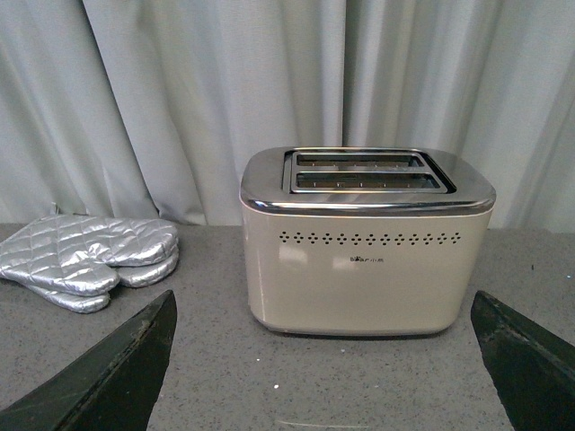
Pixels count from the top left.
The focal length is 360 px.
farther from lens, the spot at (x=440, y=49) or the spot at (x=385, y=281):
spot at (x=440, y=49)
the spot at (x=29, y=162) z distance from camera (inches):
22
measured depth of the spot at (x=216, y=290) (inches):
19
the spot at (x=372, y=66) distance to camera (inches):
20
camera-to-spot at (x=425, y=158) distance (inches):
16
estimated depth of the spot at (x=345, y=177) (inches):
15
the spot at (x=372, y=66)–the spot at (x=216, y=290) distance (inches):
15
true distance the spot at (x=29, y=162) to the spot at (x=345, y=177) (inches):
20
